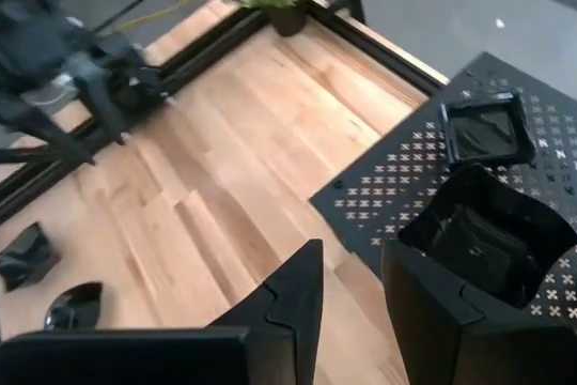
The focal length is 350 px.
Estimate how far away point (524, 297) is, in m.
0.212
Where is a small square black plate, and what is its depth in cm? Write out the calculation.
Pixel: (489, 140)
Opposite edges: (445, 139), (525, 126)
Size in pixels = sqrt((525 - 445)^2 + (139 - 126)^2) = 81 px
Physical size: about 6.1 cm
Depth = focal length * physical size / size in pixels = 350 * 6.1 / 81 = 26.4 cm
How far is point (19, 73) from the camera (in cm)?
30.1
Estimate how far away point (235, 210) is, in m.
0.516
